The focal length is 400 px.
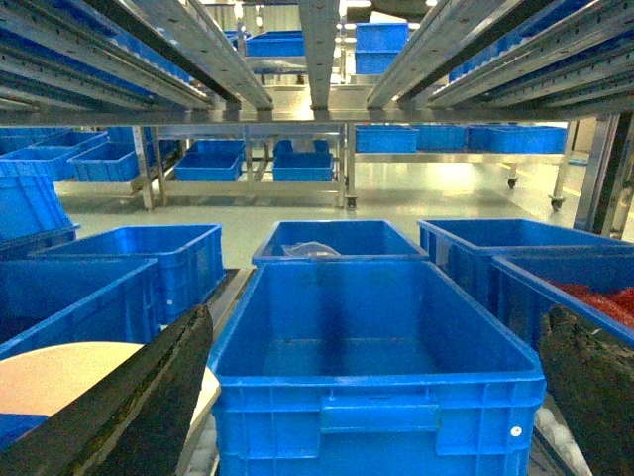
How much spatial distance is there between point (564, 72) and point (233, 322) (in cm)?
70.9

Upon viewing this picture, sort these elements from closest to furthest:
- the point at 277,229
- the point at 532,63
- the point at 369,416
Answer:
the point at 369,416 → the point at 532,63 → the point at 277,229

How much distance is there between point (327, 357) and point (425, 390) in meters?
0.399

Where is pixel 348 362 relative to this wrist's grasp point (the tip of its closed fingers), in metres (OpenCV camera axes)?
(0.035, 0.186, 0.611)

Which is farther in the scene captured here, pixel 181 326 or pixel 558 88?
pixel 558 88

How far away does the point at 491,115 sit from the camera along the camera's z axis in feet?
3.599

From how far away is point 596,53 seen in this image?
60.4 cm

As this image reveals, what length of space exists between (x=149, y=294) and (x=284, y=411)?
0.502 meters

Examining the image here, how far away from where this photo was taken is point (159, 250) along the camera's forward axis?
116.6cm

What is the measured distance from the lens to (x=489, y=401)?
1.156 feet

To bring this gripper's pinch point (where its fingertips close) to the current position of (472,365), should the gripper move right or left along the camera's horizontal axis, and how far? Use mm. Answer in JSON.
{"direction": "right", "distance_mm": 184}

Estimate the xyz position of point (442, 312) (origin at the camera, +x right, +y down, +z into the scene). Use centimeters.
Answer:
(19.3, 10.8, 64.5)

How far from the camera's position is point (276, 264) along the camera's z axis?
2.442 feet

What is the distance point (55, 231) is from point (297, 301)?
80.5 cm

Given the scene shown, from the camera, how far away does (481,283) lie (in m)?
0.803

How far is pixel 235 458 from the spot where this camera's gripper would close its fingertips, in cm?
32.9

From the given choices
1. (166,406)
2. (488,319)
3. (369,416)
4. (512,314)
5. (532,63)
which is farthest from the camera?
(512,314)

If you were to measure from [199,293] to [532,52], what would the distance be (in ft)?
2.729

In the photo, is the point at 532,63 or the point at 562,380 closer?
the point at 562,380

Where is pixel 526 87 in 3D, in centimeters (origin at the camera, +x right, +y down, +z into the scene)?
(44.2, -34.6, 85.9)

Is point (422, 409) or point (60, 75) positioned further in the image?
point (60, 75)

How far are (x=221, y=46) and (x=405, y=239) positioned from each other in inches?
22.44

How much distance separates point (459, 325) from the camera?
0.564 m

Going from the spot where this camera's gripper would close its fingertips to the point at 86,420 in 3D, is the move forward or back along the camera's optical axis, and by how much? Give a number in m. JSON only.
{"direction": "back", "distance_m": 0.035}

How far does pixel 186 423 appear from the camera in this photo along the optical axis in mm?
84

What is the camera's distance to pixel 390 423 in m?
0.340

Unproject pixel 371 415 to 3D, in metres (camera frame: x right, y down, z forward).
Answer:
(0.041, 0.145, 0.339)
